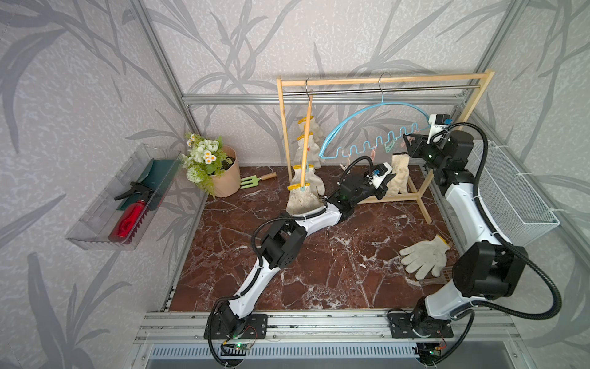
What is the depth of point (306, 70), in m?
0.889
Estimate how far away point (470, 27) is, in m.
0.780
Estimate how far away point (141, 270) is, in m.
0.766
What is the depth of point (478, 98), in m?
0.685
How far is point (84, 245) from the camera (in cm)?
55.2
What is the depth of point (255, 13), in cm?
75.1
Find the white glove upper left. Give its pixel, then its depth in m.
(314, 128), 0.958 m
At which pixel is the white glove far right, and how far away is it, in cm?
(421, 256), 90.7 cm
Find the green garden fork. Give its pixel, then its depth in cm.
(253, 181), 116.2 cm
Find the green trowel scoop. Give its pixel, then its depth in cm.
(150, 190), 67.6 cm
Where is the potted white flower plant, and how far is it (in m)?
(214, 165), 0.887 m
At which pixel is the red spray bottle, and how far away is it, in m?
(122, 231), 0.567 m
